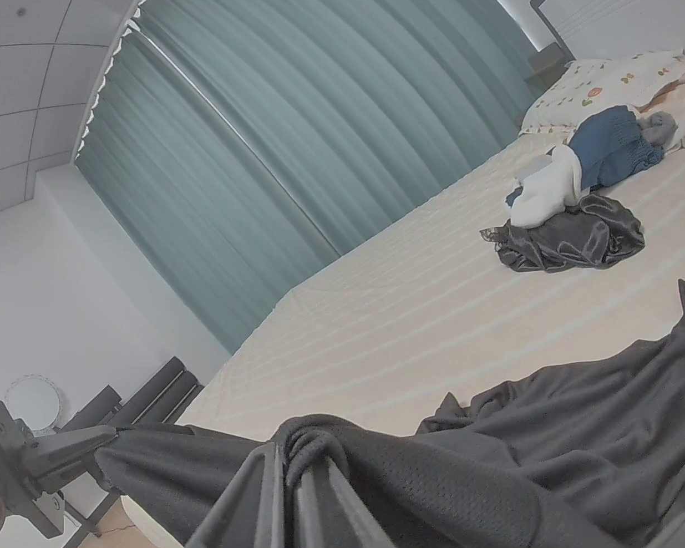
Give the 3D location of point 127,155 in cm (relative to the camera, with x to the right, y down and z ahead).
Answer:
(-184.6, -111.5, 201.0)

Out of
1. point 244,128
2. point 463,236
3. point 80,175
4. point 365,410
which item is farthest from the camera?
point 80,175

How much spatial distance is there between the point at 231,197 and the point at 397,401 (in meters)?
1.99

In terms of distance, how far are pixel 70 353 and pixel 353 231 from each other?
8.473ft

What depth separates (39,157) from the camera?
1687 millimetres

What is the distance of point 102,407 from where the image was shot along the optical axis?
154.4 centimetres

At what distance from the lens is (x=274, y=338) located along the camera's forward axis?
1103 millimetres

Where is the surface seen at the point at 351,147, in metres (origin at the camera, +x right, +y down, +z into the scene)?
(0.075, -0.757, 1.688)

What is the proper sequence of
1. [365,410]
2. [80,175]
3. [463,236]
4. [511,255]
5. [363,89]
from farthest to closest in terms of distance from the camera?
[80,175] → [363,89] → [463,236] → [511,255] → [365,410]

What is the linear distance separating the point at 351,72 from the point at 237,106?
0.78 metres

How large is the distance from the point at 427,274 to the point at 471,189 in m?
0.54

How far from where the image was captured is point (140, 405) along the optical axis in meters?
1.78

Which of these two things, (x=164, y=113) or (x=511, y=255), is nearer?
(x=511, y=255)

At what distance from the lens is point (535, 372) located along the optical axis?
0.935 feet

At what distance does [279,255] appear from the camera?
212.5cm

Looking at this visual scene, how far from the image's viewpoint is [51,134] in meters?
1.64

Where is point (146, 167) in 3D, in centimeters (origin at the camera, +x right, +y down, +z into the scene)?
(-163.0, -96.0, 202.9)

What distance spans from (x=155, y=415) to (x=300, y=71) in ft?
8.90

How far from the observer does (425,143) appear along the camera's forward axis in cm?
159.1

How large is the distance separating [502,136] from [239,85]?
63.51 inches

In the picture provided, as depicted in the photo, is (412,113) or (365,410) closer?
(365,410)

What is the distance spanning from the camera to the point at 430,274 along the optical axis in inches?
27.23

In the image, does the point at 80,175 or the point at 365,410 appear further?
the point at 80,175
